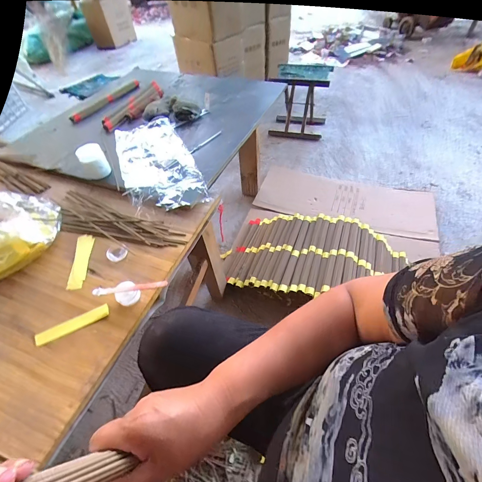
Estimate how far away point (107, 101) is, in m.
0.97
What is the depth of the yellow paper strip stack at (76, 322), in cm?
43.6
